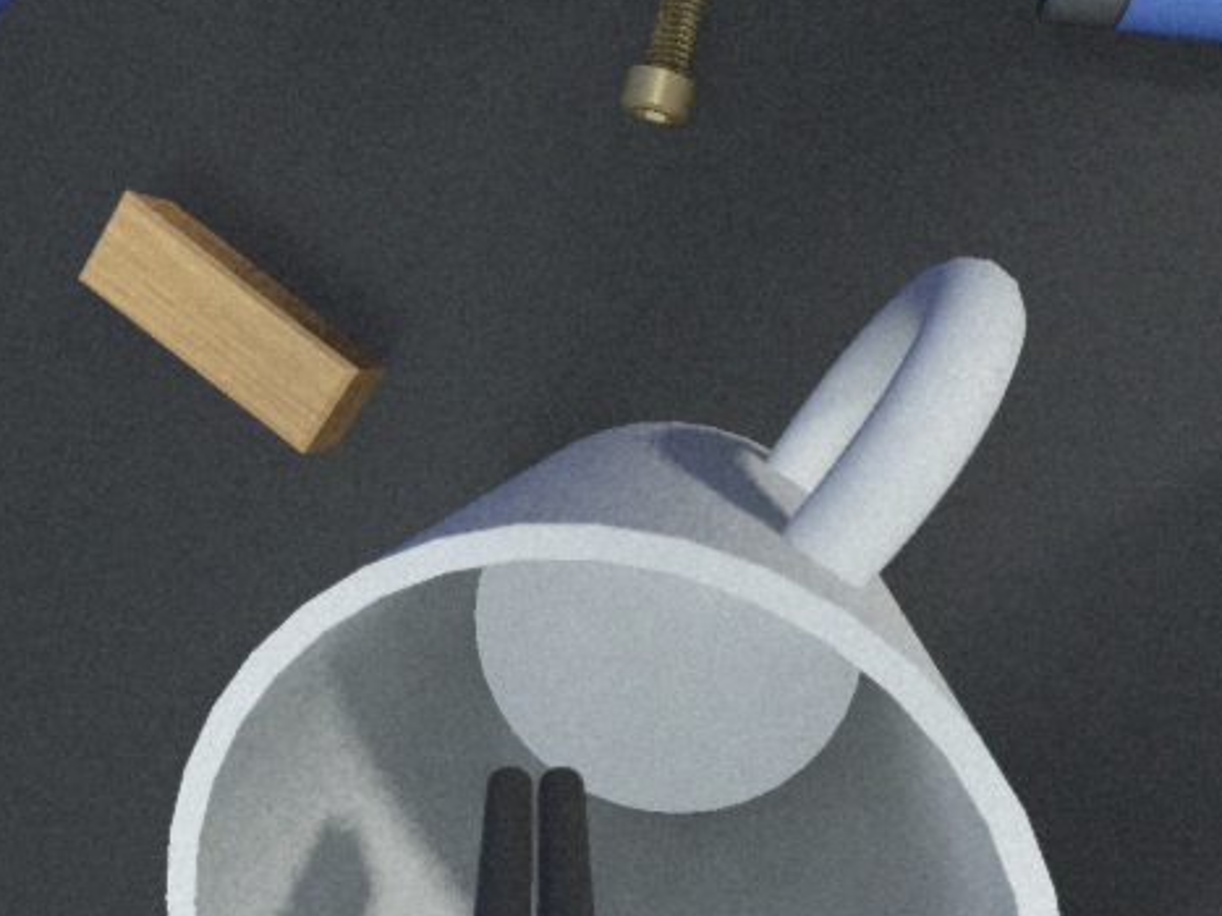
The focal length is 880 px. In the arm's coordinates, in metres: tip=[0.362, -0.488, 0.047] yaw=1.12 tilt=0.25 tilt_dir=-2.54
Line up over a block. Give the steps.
Block: pixel (231, 323)
Going straight down, the gripper lands at: (633, 583)
Error right in the image: about -0.077 m
Error up in the image: about 0.051 m
Image right, in the arm's axes = (cos(yaw), sin(yaw)) = (cos(1.12), sin(1.12)) = (0.436, 0.900)
Image up, in the arm's axes = (-sin(yaw), cos(yaw)) = (-0.900, 0.436)
Move = error right * image right + error up * image up = -0.077 * (0.436, 0.900) + 0.051 * (-0.900, 0.436) = (-0.079, -0.047) m
Goal = tip + move = (0.362, -0.488) + (-0.079, -0.047) = (0.283, -0.535) m
Distance to move = sqrt((-0.079)^2 + (-0.047)^2) = 0.092 m
Already lined up (within 0.02 m)? 0.092 >= 0.02, so no
